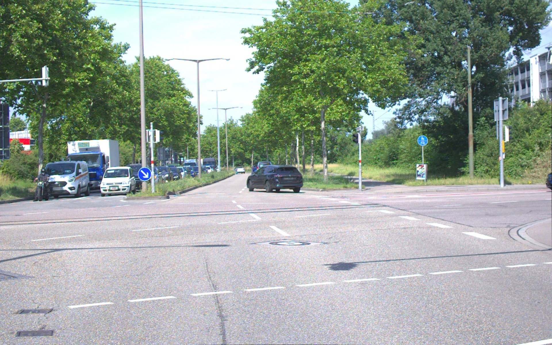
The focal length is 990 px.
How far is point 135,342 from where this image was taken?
807 centimetres

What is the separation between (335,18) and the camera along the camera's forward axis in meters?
58.0

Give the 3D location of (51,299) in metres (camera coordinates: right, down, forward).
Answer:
(-2.38, 1.38, 10.50)

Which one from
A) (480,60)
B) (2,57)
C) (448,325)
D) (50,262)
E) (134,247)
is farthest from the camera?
(480,60)

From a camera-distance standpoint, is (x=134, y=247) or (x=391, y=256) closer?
(x=391, y=256)

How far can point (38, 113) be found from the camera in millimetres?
66104

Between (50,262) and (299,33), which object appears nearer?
(50,262)

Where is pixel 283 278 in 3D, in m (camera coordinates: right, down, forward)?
(0.12, 1.34, 12.19)

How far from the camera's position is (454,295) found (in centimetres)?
1064

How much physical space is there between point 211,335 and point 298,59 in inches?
2189

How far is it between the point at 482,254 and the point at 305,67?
43.6 metres

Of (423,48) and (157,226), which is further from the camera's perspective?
(423,48)

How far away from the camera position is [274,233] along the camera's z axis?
63.3 ft

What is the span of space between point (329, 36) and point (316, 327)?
4964cm

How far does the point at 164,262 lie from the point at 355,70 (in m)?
43.5

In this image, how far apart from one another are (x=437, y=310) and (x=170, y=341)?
2.90 metres

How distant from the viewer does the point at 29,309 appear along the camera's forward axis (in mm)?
9802

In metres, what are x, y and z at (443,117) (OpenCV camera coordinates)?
(12.02, -3.62, 69.86)

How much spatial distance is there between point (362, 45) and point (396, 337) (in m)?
50.7

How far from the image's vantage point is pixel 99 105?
78.1 metres

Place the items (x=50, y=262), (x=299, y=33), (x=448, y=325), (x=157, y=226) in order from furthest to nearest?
(x=299, y=33) → (x=157, y=226) → (x=50, y=262) → (x=448, y=325)

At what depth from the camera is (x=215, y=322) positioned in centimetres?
893

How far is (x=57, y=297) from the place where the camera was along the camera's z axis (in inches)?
414
